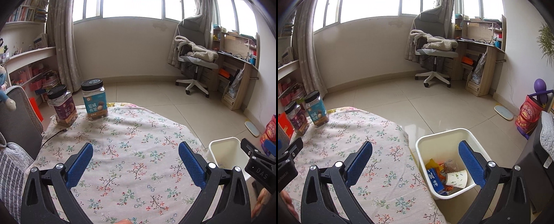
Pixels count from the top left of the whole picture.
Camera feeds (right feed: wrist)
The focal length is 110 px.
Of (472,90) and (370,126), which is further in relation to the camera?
(472,90)

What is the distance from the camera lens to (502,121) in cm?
83.1

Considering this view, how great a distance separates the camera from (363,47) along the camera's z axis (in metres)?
1.181

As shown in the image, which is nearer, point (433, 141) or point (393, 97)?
point (433, 141)

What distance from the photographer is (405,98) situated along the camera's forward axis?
1.146m

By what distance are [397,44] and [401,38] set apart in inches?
4.53

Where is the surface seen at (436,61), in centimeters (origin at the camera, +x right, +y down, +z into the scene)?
(31.0, -77.1, 144.4)

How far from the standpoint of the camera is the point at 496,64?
104.7 centimetres

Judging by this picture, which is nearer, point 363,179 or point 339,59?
point 363,179

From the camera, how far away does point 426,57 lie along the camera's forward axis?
58.33 inches

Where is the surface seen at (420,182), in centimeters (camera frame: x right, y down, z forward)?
(1.1, 18.3, 23.4)

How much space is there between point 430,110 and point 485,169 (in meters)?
0.922

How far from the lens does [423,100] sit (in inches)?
43.80

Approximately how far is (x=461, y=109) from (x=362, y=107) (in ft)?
3.281

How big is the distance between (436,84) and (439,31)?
900 mm

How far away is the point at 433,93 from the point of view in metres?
1.261

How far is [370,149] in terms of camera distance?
10.2 centimetres
